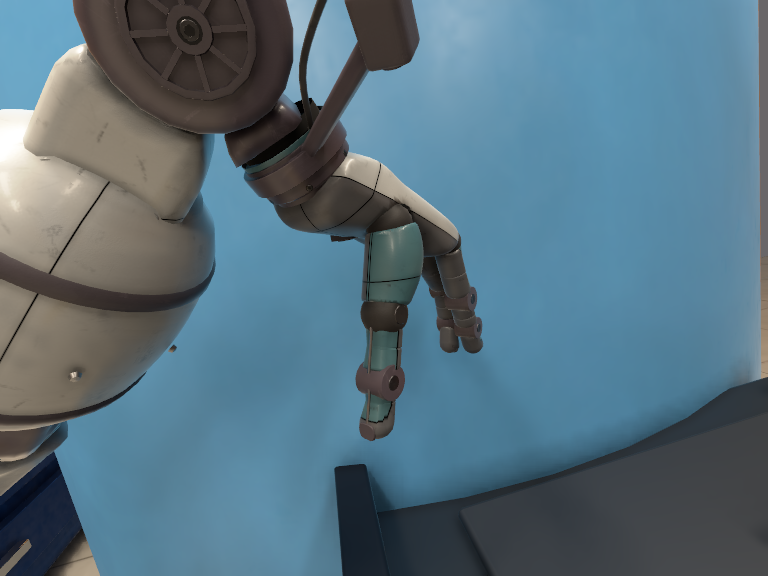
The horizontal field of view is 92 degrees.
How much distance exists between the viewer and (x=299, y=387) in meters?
0.443

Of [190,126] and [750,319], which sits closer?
[190,126]

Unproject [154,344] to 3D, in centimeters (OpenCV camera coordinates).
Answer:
(-13.5, 3.3, 21.7)

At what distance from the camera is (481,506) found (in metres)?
0.425

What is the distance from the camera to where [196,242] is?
20.8 cm

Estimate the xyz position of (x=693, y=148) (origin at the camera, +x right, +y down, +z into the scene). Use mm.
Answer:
(411, -185, 491)

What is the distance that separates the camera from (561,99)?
412mm

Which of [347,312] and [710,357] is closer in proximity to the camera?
[347,312]

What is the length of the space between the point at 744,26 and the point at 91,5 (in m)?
0.814

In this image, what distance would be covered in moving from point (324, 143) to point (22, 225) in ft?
0.442

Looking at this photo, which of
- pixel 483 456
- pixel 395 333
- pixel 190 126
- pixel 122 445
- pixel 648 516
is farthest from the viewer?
pixel 122 445

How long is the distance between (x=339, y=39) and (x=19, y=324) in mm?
359

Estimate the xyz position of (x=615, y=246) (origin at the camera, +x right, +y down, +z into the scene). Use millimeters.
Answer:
(284, -51, 454)

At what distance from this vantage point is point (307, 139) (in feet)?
0.602

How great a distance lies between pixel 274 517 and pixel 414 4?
2.036 feet

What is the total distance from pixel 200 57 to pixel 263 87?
2.5 cm

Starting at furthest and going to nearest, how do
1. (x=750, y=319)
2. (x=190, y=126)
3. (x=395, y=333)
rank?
(x=750, y=319)
(x=395, y=333)
(x=190, y=126)

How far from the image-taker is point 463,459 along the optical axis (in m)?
0.456

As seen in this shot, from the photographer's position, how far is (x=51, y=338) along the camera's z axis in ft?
0.563

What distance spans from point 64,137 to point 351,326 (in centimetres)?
30.4

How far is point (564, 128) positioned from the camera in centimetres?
41.7

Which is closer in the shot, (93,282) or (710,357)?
(93,282)

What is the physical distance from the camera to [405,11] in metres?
0.121
